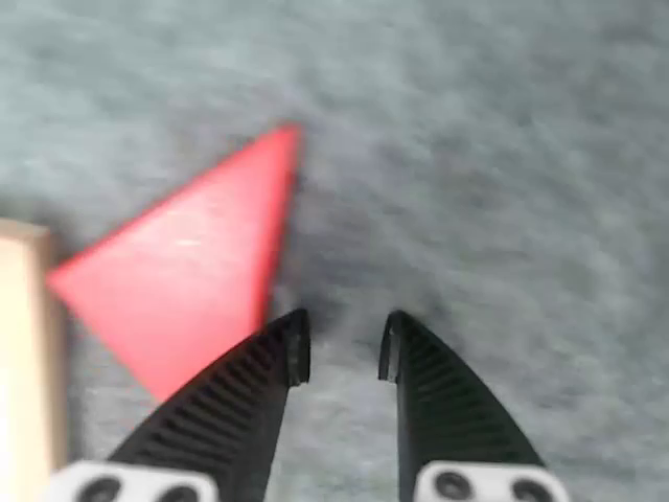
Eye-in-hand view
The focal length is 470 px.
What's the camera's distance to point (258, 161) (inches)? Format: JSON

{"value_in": 4.2}

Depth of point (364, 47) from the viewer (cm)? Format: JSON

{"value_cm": 9.9}

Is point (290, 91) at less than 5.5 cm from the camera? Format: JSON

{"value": false}

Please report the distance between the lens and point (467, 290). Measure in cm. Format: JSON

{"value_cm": 12.1}

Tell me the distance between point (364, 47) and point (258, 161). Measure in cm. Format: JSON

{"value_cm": 3.3}

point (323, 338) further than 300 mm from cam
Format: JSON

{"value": false}

